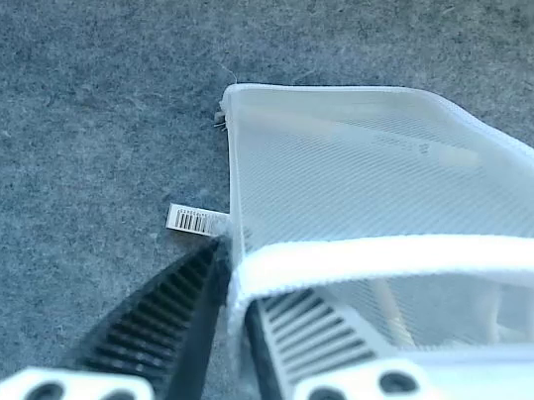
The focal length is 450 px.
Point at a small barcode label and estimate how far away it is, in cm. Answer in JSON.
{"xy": [185, 219], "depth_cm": 27.9}
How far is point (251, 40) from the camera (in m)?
0.291
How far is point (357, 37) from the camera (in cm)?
29.1
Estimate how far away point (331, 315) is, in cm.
9.7
